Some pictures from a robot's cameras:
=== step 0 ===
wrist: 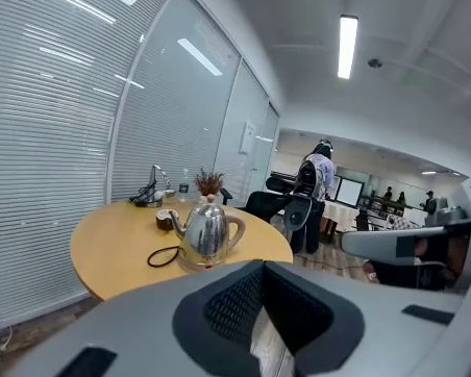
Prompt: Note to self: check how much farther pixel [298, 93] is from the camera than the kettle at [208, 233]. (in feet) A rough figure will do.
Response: 9 ft

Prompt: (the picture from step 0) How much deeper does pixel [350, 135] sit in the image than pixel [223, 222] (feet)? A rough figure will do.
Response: 7 ft

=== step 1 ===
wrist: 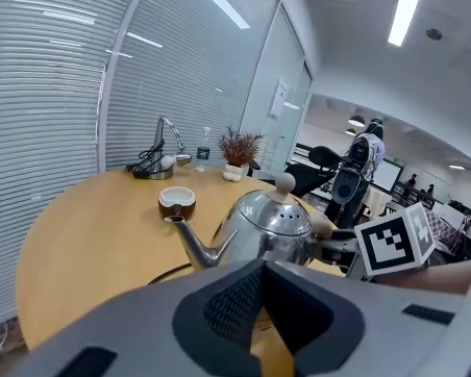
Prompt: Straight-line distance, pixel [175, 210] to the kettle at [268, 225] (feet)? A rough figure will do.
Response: 1 ft

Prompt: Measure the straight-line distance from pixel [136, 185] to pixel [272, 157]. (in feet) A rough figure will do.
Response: 7 ft

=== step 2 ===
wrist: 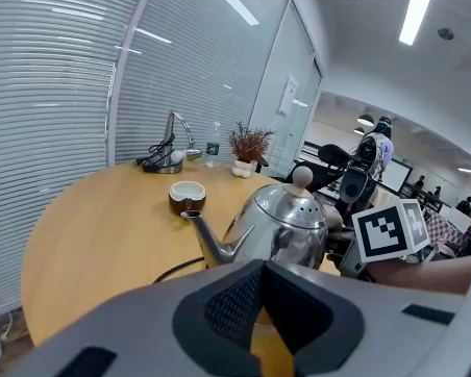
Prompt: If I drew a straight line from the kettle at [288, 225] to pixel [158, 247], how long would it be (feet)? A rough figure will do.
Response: 1 ft

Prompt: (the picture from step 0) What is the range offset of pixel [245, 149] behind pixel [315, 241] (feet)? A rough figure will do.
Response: 1 ft

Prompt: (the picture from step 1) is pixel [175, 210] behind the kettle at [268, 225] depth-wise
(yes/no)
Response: yes

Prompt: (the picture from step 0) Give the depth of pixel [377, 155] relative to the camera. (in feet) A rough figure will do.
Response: 11 ft

